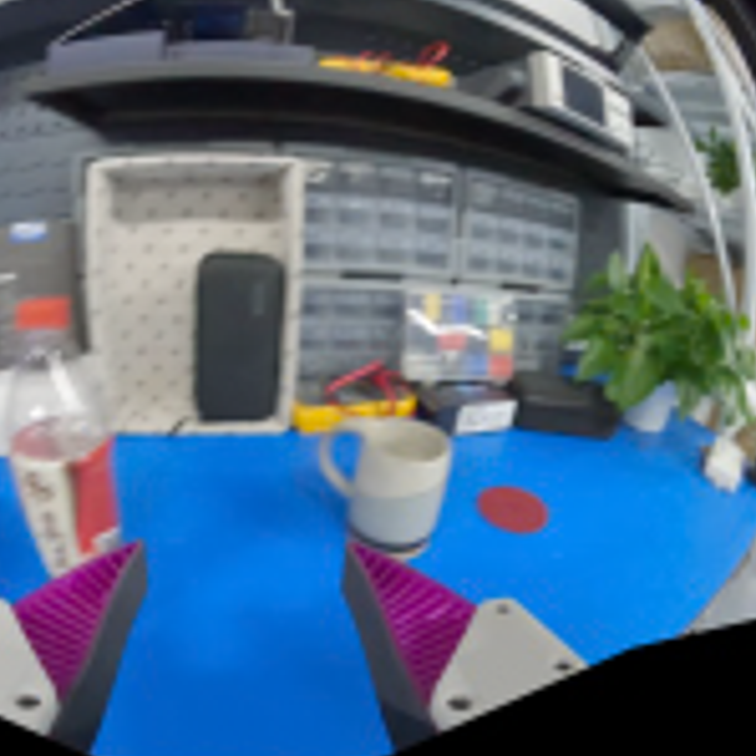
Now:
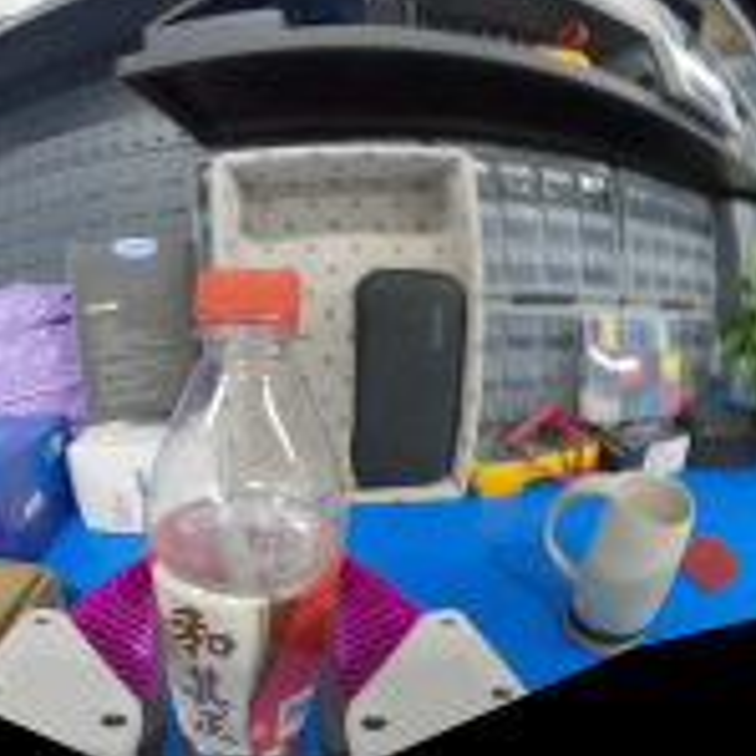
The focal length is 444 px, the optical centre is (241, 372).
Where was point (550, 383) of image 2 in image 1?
[377, 345]
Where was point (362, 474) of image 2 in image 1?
[205, 410]
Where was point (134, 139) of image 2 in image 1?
[37, 123]
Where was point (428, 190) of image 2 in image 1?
[268, 186]
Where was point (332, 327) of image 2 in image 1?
[181, 293]
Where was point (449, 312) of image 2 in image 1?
[269, 286]
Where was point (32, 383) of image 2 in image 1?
out of view
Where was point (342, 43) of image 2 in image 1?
[201, 73]
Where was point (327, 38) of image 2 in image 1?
[189, 68]
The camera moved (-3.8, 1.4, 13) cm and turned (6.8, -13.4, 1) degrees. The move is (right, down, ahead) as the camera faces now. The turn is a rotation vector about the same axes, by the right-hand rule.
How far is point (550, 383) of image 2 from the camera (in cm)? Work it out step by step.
Same point in image 1: (377, 345)
Lens distortion: too large to triangulate
Estimated depth ≈ 45.3 cm
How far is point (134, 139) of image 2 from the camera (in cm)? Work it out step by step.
Same point in image 1: (37, 123)
Lens distortion: too large to triangulate
Estimated depth ≈ 62.5 cm
